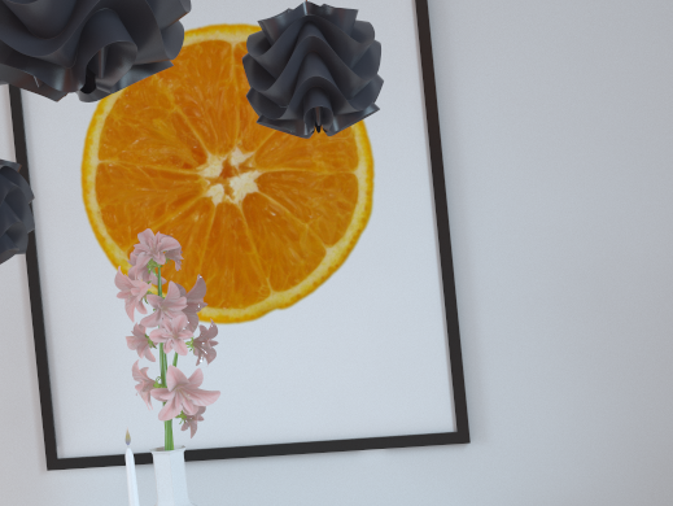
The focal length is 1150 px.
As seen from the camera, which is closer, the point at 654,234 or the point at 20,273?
the point at 654,234

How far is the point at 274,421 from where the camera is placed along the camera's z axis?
209 cm

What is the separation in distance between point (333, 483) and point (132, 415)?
15.6 inches

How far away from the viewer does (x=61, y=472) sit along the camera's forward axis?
2165 mm

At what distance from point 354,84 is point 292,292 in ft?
2.59

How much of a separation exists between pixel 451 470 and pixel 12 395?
2.79 feet

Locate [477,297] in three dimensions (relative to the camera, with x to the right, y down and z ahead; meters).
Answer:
(0.25, 0.08, 2.05)

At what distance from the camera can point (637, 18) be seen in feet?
6.60

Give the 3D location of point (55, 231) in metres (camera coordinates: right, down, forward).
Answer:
(-0.54, -0.04, 2.16)

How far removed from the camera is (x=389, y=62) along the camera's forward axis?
2065 millimetres

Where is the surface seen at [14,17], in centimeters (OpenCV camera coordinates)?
(-39, -28, 137)

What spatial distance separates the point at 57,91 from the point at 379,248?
0.78 metres

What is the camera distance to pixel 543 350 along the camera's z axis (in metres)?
2.03

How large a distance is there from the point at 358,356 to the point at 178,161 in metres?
0.49

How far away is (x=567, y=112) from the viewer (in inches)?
79.9

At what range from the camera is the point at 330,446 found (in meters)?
2.07

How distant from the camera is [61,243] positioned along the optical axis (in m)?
2.16

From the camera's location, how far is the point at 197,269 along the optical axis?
6.94ft

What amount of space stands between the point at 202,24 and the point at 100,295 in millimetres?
538

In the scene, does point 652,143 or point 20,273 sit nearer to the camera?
point 652,143
